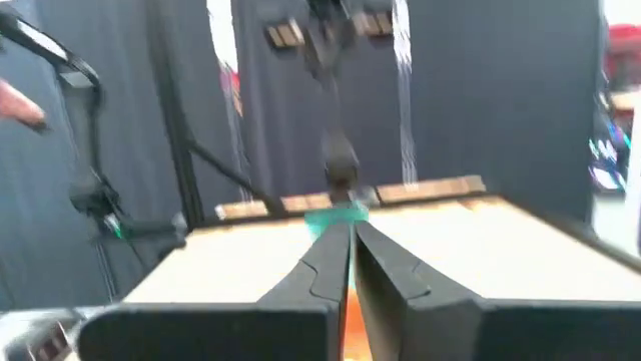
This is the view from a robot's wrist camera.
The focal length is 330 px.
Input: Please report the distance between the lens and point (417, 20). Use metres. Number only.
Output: 1.413
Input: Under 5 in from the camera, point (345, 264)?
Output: Yep
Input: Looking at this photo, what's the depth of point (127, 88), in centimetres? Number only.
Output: 149.1
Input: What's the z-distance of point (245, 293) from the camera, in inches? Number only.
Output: 19.3
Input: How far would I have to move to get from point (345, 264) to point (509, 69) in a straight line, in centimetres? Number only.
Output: 168.8
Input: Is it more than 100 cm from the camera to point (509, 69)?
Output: Yep
